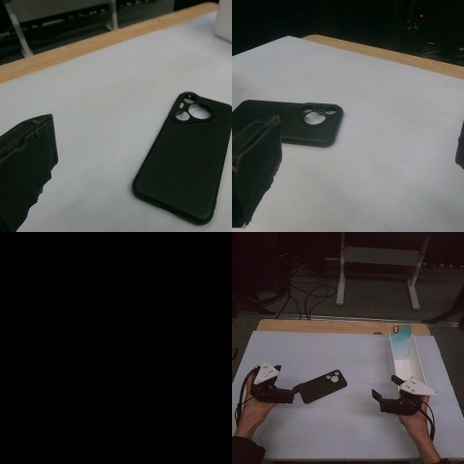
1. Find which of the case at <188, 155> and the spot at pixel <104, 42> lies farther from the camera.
spot at pixel <104, 42>
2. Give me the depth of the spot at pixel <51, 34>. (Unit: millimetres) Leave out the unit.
1913
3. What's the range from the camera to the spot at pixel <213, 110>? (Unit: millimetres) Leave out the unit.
256
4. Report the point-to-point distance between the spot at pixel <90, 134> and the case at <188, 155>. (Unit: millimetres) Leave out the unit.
117
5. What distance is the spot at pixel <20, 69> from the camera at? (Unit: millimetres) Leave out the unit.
410
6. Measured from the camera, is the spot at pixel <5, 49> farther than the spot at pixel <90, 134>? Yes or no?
Yes.
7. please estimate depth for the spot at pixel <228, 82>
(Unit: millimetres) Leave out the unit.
312
